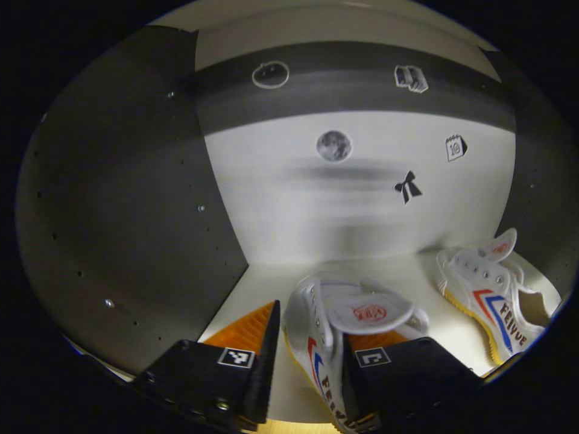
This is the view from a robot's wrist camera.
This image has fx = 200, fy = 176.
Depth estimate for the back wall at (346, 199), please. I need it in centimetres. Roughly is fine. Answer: Around 22 centimetres
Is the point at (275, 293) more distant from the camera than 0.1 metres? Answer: Yes
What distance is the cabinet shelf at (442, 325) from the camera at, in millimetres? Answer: Around 120 millimetres
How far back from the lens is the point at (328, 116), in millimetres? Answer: Around 171 millimetres
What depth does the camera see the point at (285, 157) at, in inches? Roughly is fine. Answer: Around 8 inches
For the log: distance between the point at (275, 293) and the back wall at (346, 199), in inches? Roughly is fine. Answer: Around 7 inches
